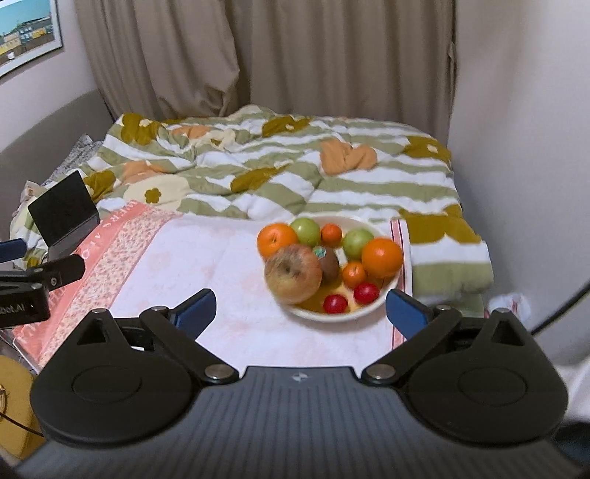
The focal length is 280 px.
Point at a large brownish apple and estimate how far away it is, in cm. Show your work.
Location: (292, 272)
Endpoints: (278, 250), (309, 298)
Apparent size = √((309 - 278)² + (298 - 250)²) = 57 px
Real size ≈ 6.9 cm
Distance = focal length · real size / apparent size = 280 · 6.9 / 57 = 33.9 cm
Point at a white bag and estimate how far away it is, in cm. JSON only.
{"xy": [510, 301], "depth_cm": 58.4}
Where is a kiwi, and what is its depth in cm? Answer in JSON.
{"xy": [329, 262], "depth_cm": 38.1}
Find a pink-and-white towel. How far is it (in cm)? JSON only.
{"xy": [207, 265], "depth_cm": 44.6}
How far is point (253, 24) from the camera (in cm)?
110.6
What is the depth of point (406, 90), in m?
1.28
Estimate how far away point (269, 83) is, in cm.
137.2
